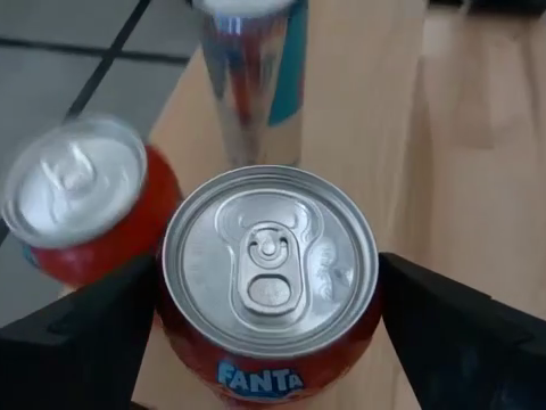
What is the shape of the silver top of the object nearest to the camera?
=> Round
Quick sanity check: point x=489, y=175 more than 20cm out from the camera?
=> yes
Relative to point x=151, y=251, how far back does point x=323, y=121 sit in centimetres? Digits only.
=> 16.7
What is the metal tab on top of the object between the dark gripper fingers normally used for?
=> Opening a container
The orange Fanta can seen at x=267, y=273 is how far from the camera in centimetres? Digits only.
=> 8.9
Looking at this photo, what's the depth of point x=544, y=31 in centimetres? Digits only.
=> 53.7
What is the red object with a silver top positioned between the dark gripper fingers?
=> It is a can of Fanta.
